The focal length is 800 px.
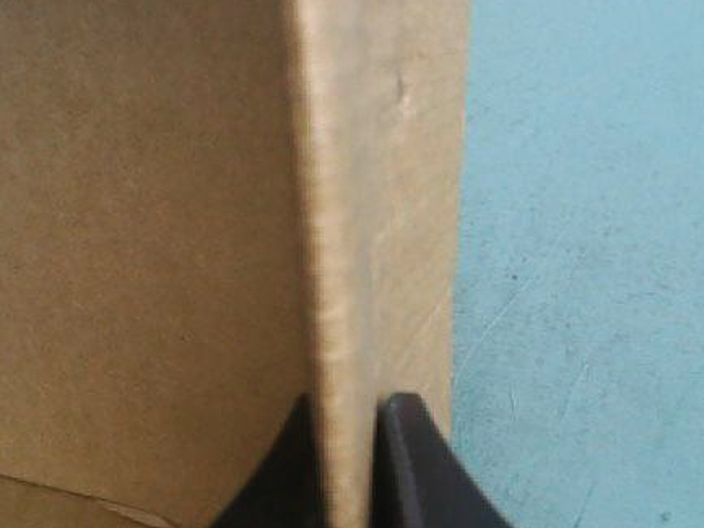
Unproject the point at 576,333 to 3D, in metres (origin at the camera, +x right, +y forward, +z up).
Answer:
(0.099, 0.356, -0.031)

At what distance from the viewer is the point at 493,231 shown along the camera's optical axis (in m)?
0.365

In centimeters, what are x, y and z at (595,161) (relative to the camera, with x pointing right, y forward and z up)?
(11.3, 37.1, 4.7)

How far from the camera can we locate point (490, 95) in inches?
14.88

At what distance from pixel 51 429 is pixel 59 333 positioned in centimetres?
2.6

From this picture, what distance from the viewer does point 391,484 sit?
0.309 feet

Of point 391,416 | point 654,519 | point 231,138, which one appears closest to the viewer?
point 391,416

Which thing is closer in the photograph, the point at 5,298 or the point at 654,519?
the point at 5,298

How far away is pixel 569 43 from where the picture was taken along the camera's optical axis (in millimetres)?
383

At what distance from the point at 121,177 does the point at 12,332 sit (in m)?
0.049

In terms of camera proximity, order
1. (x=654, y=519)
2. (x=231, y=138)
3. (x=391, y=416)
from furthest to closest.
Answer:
1. (x=654, y=519)
2. (x=231, y=138)
3. (x=391, y=416)

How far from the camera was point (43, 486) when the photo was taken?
0.205 meters

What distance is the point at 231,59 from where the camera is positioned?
16.4cm

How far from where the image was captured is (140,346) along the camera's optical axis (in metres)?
0.187

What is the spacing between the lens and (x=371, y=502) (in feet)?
0.349

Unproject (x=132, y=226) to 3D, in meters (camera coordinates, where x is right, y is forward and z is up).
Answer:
(-0.049, 0.179, 0.008)

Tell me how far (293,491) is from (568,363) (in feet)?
0.928

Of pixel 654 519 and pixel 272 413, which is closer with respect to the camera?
pixel 272 413

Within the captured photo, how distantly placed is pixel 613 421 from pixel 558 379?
29mm

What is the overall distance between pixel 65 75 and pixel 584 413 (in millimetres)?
262

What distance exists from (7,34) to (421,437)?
0.130 meters

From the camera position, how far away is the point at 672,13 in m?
0.386
